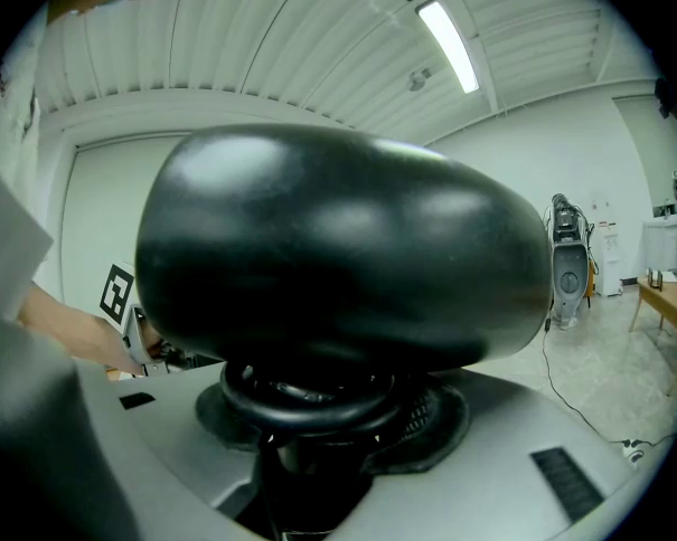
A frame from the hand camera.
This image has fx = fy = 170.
[request] Where along the depth axis is the spot @ <336, 252>, counting from the camera? No need to be exact.
[reply] 6 centimetres
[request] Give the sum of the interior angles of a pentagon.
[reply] 540 degrees
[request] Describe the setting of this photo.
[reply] It is an indoor room with pale walls and a ribbed white ceiling.
[request] Check: point <450, 313> nearer than 10 centimetres to camera?
[reply] yes
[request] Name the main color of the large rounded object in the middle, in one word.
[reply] Black
[request] Can you tell how far point <180, 222> is from the camera? No need to be exact.
[reply] 5 centimetres
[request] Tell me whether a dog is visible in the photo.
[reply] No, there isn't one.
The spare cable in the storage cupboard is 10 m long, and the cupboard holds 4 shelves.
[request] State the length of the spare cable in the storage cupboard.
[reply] The spare cable is 10 m long.
